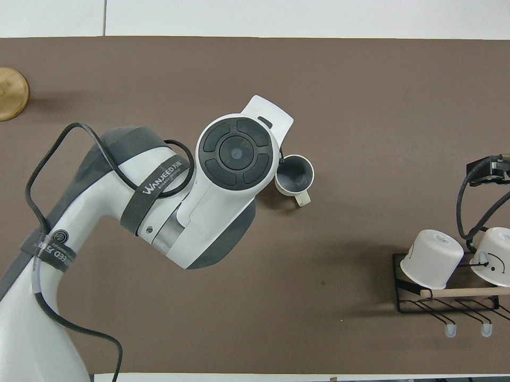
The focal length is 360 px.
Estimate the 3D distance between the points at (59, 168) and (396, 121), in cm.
80.9
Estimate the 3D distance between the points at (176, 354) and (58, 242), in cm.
57.7
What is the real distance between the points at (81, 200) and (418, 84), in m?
0.819
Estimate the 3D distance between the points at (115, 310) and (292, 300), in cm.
40.1
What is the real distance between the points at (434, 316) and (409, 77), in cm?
56.1
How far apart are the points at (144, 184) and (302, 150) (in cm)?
56.8
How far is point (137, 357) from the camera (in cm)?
81.6
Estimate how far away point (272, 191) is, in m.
0.855
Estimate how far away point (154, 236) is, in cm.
37.3
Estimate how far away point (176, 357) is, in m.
0.815
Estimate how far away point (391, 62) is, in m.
0.889
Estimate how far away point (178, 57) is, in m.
0.891
